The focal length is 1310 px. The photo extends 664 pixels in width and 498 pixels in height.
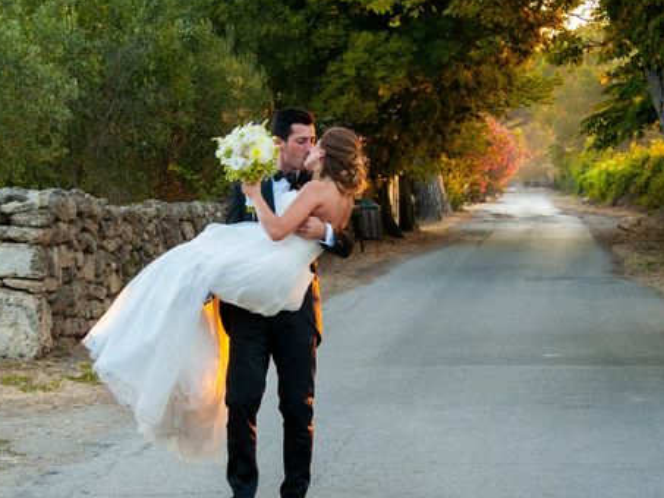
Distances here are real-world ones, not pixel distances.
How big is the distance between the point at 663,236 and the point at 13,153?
19.4 m

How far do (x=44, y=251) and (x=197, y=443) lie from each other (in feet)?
23.6

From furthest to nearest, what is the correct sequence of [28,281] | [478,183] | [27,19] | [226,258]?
[478,183], [27,19], [28,281], [226,258]

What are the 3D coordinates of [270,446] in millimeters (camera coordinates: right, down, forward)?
(-412, 1320, 8765)

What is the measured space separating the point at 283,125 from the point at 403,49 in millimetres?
23109

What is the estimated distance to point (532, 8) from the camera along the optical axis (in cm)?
1735

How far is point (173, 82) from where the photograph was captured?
884 inches

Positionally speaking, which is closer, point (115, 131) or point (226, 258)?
point (226, 258)

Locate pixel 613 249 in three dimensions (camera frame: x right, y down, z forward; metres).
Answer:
(6.70, 0.02, 31.45)

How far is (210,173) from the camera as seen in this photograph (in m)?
23.8

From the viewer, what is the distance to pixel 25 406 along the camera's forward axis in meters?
11.0

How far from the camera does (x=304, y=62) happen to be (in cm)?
2963

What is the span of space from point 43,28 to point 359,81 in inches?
456

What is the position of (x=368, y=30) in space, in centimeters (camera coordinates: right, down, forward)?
(86, -512, 3061)

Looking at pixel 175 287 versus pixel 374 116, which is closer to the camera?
pixel 175 287

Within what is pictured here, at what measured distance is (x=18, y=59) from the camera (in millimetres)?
17559

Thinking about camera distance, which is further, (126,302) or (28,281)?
(28,281)

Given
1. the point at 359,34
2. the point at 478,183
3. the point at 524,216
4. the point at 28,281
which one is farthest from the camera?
the point at 478,183

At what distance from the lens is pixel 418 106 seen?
3421 cm

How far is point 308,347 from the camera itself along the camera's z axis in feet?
21.1

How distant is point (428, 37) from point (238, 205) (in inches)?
956

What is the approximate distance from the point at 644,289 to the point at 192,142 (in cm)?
831

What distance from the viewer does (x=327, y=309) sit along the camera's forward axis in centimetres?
1917
